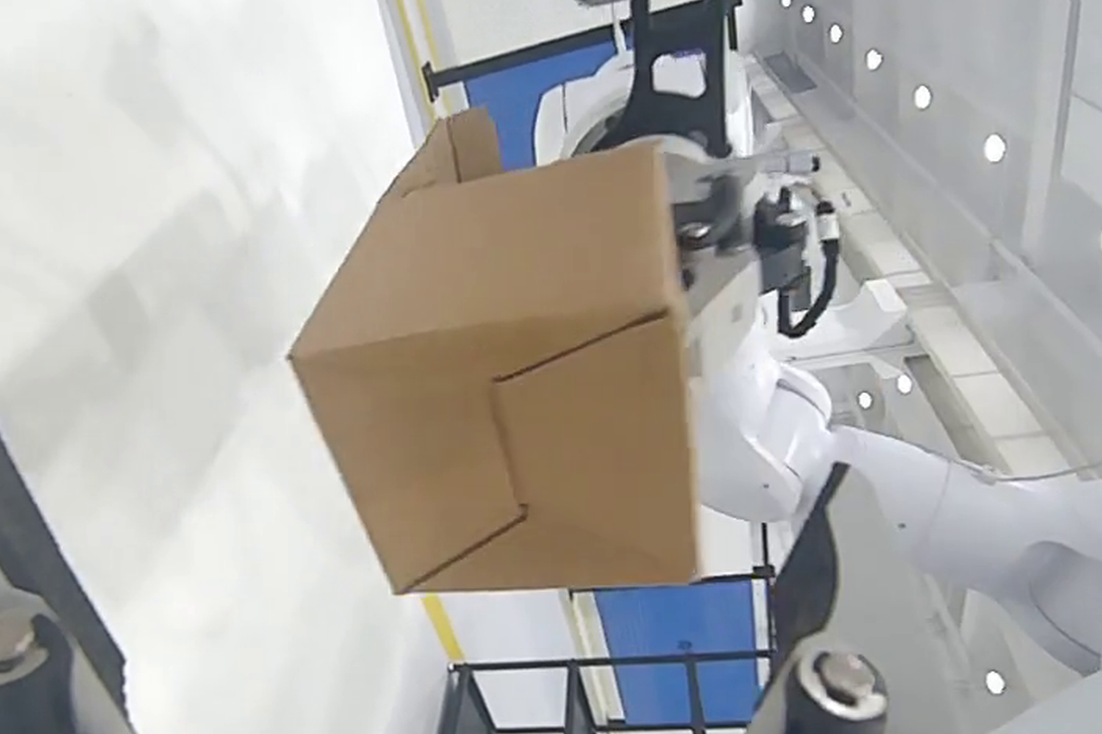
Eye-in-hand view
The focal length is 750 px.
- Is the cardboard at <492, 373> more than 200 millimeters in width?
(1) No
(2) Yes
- 1
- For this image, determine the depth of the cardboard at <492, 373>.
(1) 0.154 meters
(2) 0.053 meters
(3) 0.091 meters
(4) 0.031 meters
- 1
